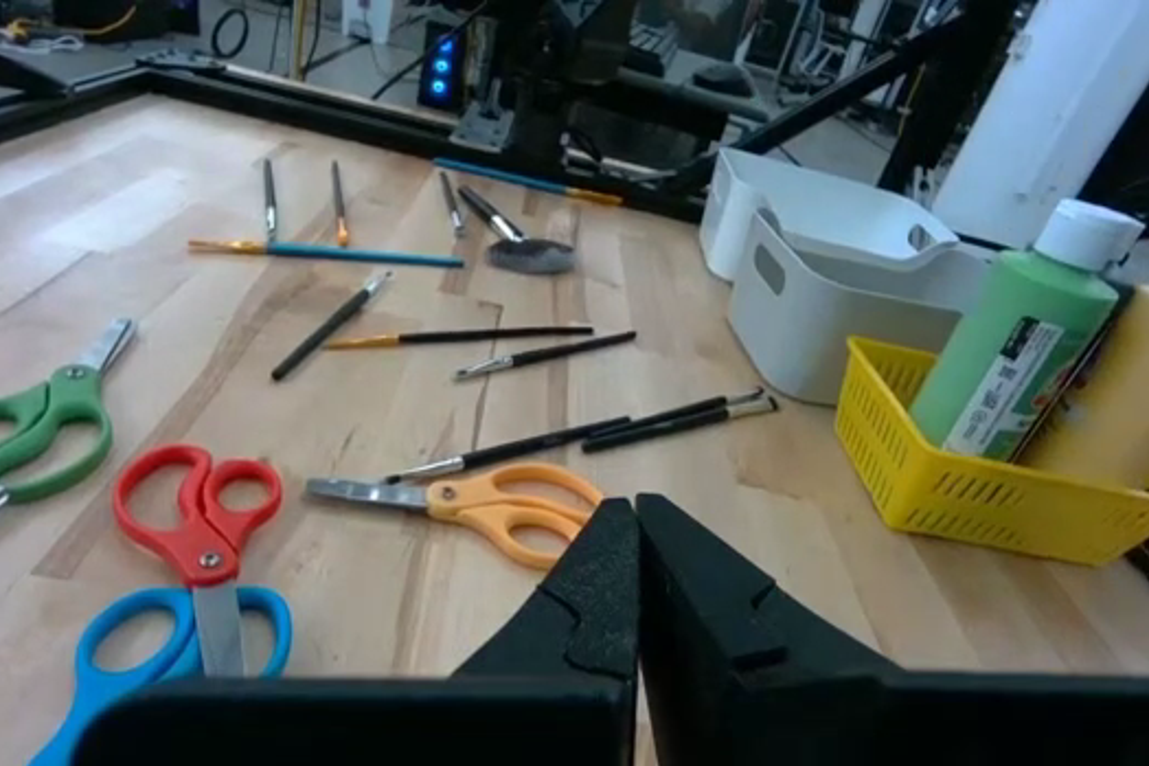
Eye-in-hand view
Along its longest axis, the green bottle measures 4.7 inches.
